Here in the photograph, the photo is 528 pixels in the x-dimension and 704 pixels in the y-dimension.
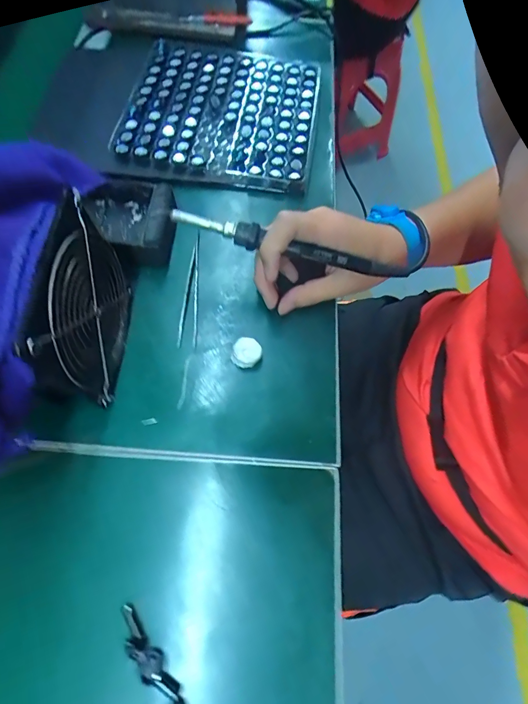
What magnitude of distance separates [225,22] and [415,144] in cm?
125.1

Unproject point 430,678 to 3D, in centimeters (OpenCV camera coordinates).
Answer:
(30.9, 60.3, 69.5)

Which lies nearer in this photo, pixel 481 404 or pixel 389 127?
pixel 481 404

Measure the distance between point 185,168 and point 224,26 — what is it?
246 mm

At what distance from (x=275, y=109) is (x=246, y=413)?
14.13 inches

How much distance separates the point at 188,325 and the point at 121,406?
0.089 m

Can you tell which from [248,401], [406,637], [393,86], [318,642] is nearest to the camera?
[318,642]

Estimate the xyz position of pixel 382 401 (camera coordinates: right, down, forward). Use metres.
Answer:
(0.152, 0.064, 0.481)

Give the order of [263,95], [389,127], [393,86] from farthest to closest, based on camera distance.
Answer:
[389,127], [393,86], [263,95]

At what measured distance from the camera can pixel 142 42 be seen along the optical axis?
46.3cm

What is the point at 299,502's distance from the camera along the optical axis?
28.9 cm

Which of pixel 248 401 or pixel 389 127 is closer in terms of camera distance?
pixel 248 401

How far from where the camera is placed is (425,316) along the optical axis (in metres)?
0.511

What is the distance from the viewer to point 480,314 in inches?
14.51

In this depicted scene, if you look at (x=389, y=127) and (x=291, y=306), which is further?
(x=389, y=127)

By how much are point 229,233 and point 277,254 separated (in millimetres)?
44

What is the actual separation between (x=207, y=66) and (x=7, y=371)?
436mm

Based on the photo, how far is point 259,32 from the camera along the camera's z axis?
1.690 feet

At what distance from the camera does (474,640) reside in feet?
2.372

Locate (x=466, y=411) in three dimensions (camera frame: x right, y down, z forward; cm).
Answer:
(18.7, 5.5, 34.7)

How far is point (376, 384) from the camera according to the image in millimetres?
490

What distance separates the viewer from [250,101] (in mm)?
440

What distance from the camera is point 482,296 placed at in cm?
38.7
